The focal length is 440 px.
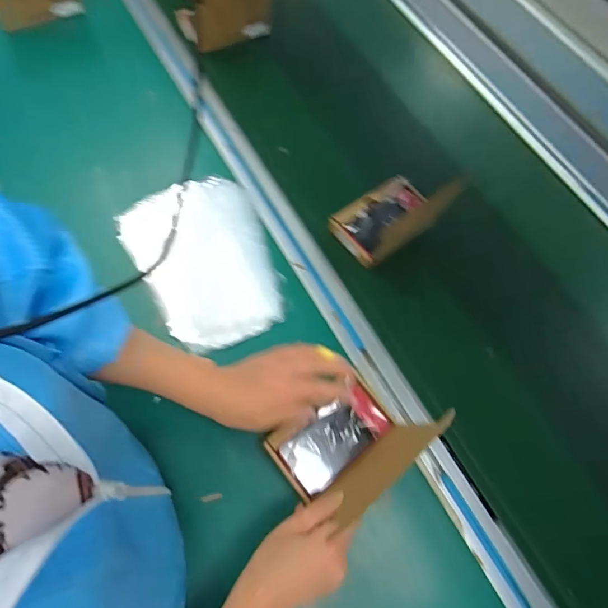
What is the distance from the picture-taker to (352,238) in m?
0.59

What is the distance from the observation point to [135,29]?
74.8 centimetres

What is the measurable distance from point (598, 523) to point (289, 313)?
59.7cm

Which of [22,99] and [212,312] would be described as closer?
[212,312]

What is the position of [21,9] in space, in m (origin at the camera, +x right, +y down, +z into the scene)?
(-0.447, -0.465, 0.696)

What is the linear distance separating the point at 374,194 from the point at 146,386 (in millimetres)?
400

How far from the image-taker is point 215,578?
0.43 metres

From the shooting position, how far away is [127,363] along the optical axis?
15.35 inches

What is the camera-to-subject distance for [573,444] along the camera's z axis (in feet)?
2.50

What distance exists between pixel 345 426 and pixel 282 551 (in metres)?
0.16

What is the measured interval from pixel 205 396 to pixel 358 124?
2.565 feet

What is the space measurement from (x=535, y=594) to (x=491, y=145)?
0.80m

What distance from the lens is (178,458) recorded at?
47.7 centimetres

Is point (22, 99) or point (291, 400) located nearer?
point (291, 400)

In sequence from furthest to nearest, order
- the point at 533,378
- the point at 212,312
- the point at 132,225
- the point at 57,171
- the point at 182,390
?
1. the point at 533,378
2. the point at 57,171
3. the point at 132,225
4. the point at 212,312
5. the point at 182,390

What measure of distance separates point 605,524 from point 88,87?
3.578ft

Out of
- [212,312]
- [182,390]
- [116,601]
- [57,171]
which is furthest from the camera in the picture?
[57,171]

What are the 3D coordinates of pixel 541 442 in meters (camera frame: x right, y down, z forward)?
(0.416, 0.243, 0.772)

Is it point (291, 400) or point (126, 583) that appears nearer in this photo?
point (126, 583)

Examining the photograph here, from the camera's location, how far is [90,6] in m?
0.74

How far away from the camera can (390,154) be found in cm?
101.0

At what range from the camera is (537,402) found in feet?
2.63

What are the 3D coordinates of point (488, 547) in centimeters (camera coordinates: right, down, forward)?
(20.1, 26.6, 48.0)
